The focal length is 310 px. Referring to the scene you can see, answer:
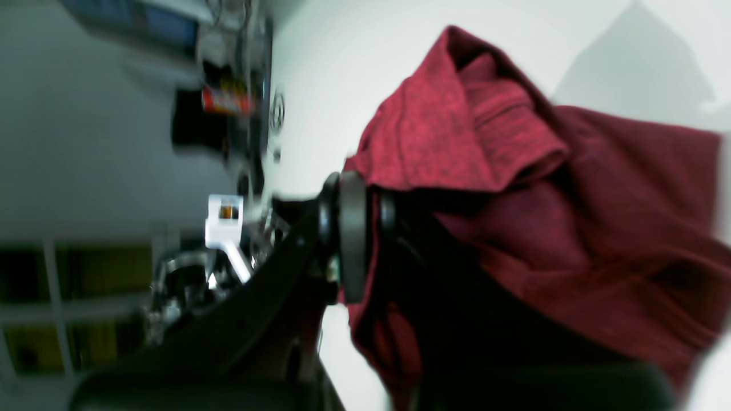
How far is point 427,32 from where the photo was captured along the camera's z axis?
25.0cm

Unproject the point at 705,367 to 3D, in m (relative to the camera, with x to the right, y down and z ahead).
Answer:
(0.122, 0.058, 0.110)

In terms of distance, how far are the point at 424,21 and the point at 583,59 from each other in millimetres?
140

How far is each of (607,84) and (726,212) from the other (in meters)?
0.069

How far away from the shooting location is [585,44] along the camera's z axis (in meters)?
0.152

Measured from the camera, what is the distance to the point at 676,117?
0.400 ft

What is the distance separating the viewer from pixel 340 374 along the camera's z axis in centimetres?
32.8

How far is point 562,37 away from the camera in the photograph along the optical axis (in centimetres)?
16.2

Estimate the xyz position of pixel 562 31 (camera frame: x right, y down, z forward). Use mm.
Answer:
(102, -91, 162)

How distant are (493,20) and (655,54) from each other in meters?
0.097

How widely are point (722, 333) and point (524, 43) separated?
15.9 cm

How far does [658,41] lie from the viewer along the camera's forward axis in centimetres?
12.8

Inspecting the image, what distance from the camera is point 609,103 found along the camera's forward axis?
141mm

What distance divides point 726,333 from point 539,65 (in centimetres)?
14.1

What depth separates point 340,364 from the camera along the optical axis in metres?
0.330

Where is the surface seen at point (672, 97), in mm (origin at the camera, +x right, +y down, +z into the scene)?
(123, -44, 124)

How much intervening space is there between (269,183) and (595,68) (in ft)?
1.759

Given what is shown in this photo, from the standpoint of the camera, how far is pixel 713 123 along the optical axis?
114 mm
